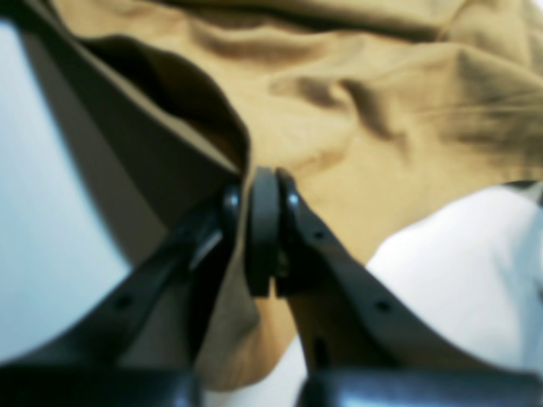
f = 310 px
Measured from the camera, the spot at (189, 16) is 175 mm away.
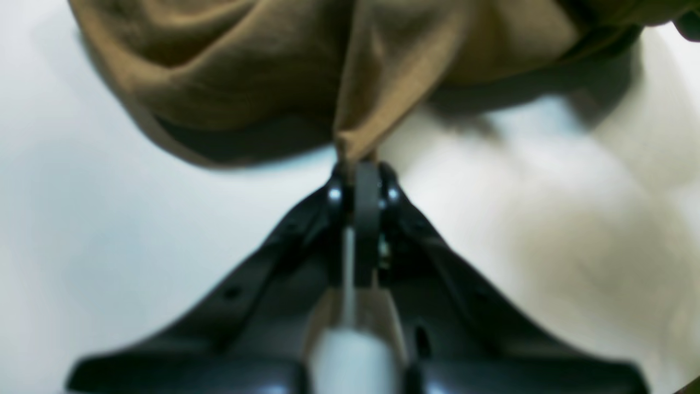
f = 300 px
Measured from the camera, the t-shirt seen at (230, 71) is 118 mm away.
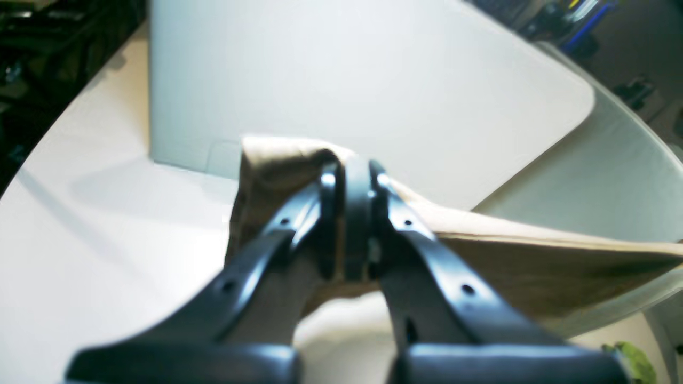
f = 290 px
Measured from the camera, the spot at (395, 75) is 465 mm away.
